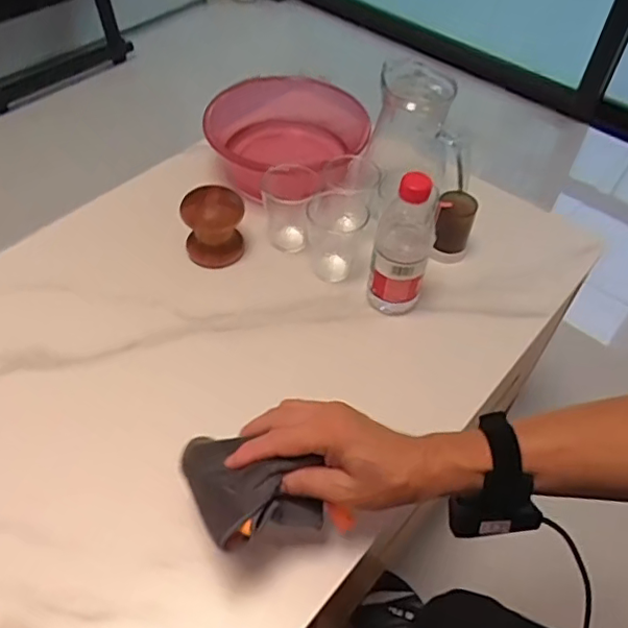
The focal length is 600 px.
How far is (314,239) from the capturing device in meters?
0.738

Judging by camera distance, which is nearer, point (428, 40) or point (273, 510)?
point (273, 510)

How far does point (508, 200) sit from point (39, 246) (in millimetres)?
631

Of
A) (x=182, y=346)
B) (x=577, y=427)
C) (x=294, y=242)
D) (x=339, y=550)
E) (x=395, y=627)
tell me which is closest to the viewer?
(x=577, y=427)

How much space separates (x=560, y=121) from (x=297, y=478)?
77.43 inches

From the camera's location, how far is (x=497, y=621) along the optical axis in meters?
0.469

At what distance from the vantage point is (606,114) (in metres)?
2.077

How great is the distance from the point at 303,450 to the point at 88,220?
47.4 cm

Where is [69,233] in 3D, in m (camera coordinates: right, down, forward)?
(-0.309, -0.102, 0.764)

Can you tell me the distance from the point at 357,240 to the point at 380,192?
0.209 feet

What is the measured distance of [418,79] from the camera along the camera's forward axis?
2.449 ft

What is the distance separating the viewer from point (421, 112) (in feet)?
2.337

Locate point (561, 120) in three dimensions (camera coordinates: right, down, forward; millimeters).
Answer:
(843, -658, 2058)

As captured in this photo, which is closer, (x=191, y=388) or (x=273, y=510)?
(x=273, y=510)

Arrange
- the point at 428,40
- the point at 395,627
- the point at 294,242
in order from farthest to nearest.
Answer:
the point at 428,40 → the point at 395,627 → the point at 294,242

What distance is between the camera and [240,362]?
2.292ft

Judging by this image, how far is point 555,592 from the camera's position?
0.960m

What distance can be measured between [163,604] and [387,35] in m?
1.993

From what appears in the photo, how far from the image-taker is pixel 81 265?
75.5cm

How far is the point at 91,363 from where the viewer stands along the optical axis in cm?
65.8

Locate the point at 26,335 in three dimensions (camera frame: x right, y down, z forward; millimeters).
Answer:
(-324, 24, 682)

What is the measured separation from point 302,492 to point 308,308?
0.278 meters

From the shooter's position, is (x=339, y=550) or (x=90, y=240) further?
(x=90, y=240)
